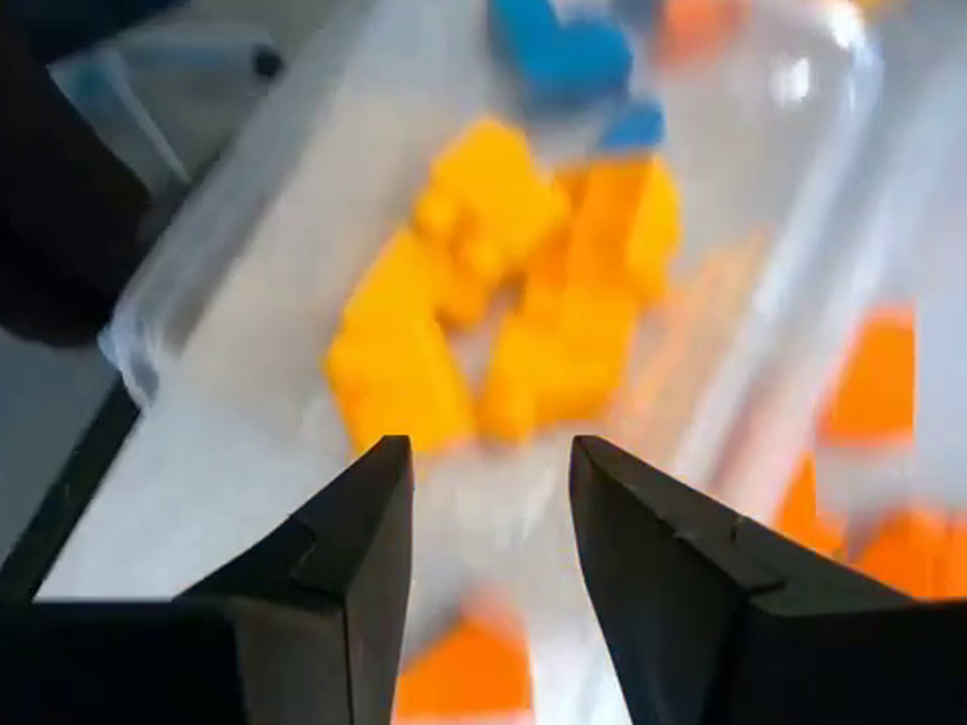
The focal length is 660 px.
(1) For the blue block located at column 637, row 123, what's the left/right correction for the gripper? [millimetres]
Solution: Right 111 mm.
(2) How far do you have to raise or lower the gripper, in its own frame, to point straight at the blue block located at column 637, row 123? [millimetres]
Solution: Up 51 mm.
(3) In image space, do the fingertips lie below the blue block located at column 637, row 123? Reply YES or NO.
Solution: YES.
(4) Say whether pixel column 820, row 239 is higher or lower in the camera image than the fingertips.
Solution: Higher.
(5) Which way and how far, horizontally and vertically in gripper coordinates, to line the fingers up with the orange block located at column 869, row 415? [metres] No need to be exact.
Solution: Right 0.20 m and down 0.08 m.
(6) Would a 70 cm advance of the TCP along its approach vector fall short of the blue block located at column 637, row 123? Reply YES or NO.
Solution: NO.
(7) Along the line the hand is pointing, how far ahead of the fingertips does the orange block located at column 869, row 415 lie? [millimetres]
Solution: About 187 mm.
